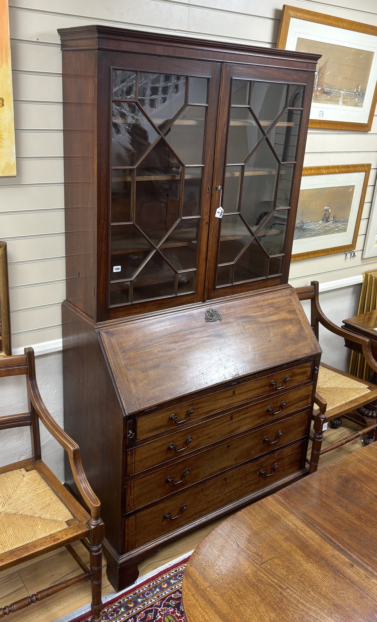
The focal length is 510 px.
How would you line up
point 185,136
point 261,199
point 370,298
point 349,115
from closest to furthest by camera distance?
point 185,136
point 261,199
point 349,115
point 370,298

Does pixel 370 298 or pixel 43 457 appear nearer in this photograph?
pixel 43 457

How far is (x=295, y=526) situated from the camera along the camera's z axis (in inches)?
64.6

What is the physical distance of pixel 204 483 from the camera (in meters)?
2.43

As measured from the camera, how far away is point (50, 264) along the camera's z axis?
2.32 m

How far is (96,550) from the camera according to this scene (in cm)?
193

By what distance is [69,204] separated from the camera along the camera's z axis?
220 cm

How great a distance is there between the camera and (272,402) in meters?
2.59

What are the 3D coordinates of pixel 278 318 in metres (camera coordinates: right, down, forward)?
(0.47, 0.04, 2.66)

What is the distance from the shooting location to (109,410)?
2.11 metres

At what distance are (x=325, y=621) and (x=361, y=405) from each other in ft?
5.79

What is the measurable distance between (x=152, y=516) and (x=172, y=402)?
1.79 feet

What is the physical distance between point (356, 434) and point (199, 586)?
180 centimetres

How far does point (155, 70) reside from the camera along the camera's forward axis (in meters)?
1.89

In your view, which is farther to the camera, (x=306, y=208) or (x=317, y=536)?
(x=306, y=208)

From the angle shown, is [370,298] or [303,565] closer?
[303,565]

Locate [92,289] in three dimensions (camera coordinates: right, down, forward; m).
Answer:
(-0.39, -0.09, 2.08)

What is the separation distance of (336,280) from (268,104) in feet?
5.68

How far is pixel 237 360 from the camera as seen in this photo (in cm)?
239

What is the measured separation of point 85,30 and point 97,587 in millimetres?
2051

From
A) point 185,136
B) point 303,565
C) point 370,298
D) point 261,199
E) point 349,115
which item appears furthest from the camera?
point 370,298

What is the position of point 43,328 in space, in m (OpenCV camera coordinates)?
(-0.68, 0.08, 2.40)

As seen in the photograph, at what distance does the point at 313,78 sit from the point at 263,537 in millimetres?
2018
